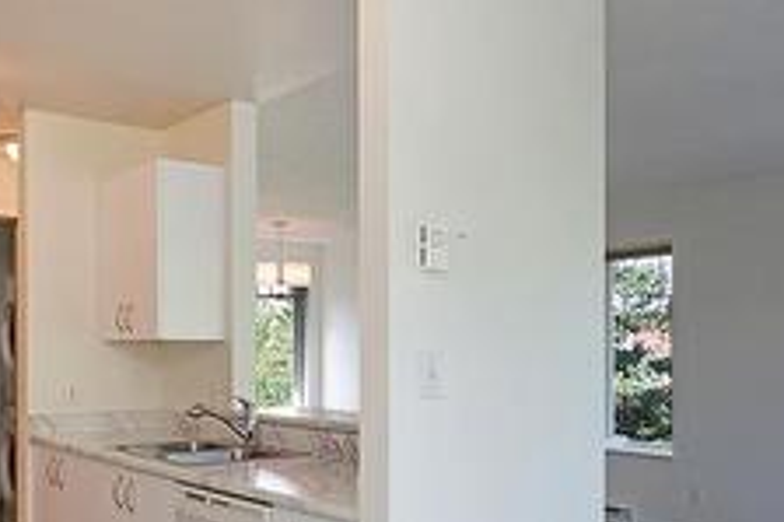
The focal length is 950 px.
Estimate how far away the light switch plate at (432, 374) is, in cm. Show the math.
Edge pixels: (431, 349), (431, 400)
True size ≈ 12.0 cm
Size in pixels = 400 − 349 = 51 px
Distance = focal length × true size / size in pixels = 950 × 12.0 / 51 = 223.5 cm
